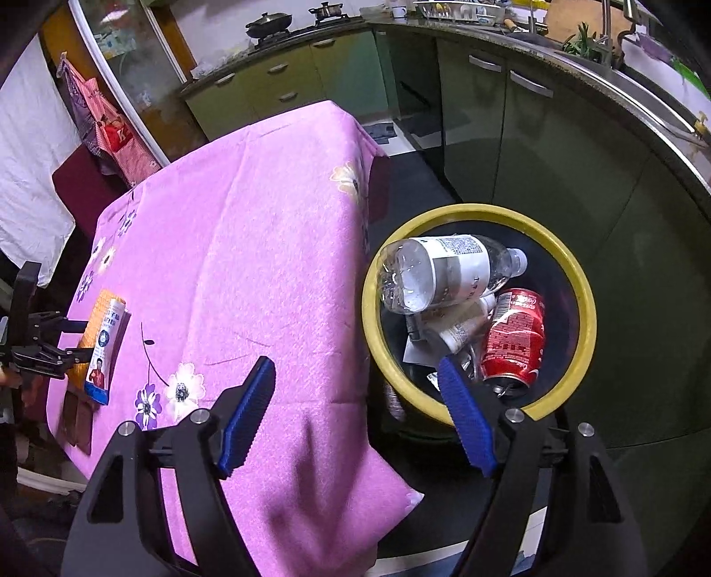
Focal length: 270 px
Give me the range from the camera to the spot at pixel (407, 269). Approx. 23 centimetres
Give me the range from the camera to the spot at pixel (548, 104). Approx. 34 centimetres
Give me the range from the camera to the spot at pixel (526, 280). Approx. 27 centimetres
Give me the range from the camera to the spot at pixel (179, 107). Approx. 118 centimetres
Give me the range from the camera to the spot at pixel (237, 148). Approx. 36 centimetres
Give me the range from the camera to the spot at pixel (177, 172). Approx. 39 centimetres
